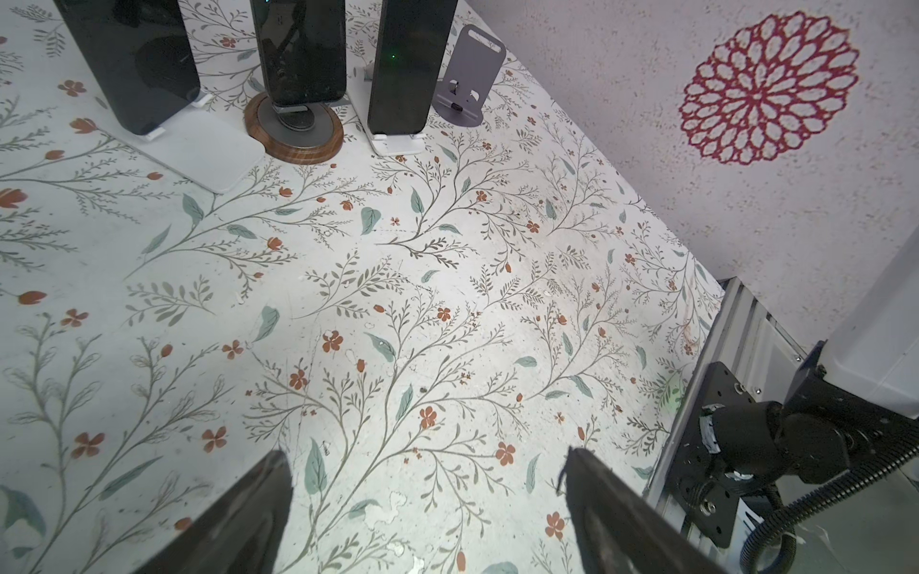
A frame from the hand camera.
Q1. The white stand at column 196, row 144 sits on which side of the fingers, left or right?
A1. Left.

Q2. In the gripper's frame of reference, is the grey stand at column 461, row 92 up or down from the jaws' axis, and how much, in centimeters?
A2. Up by 10.9 cm.

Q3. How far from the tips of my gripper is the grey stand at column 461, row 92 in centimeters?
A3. Approximately 42.3 cm.

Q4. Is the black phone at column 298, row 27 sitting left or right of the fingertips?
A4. Left.

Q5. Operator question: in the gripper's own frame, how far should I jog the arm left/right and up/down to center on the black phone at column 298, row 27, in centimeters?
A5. Left by 9.9 cm / up by 14.3 cm.

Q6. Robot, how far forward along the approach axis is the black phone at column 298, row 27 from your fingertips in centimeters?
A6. Approximately 24.5 cm.

